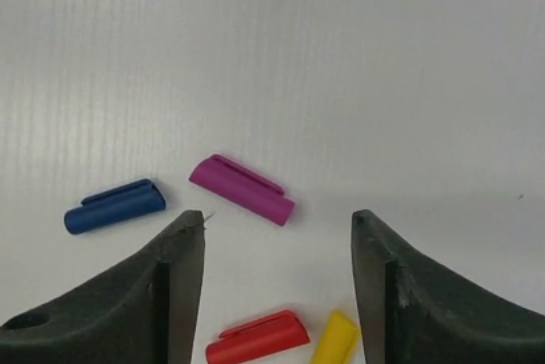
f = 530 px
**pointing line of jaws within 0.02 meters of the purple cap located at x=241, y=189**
Nope

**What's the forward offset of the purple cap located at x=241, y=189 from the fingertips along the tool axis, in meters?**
About 0.039 meters

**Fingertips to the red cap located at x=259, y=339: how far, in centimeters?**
About 7.8 centimeters

